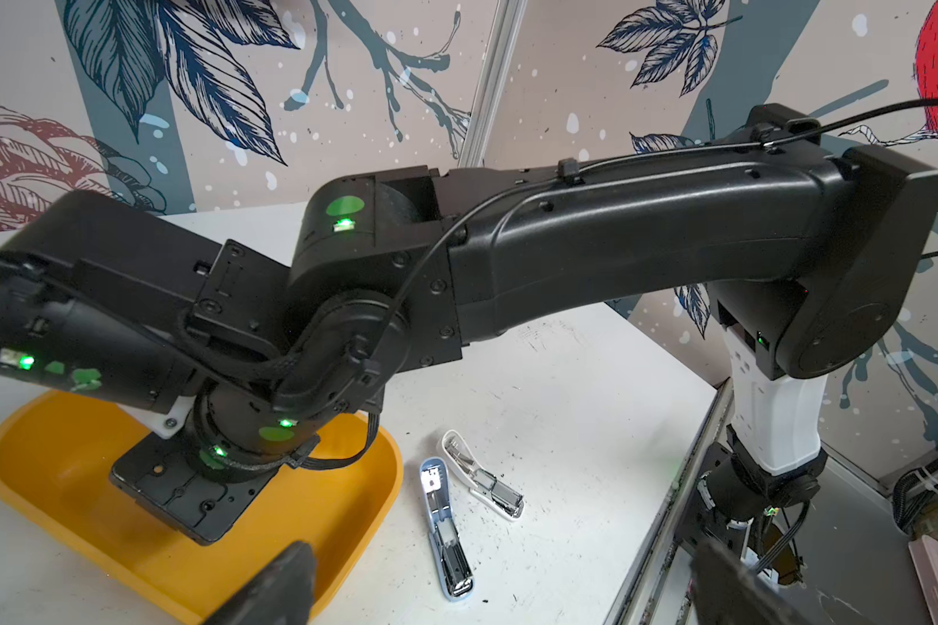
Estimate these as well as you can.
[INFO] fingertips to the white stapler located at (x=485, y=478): 31.7 centimeters
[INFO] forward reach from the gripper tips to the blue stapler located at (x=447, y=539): 17.1 centimeters
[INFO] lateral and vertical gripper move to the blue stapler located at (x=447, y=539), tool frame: 4.4 centimeters to the left, 21.5 centimeters down
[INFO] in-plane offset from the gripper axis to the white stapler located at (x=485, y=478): 1.3 centimeters to the left, 21.3 centimeters down
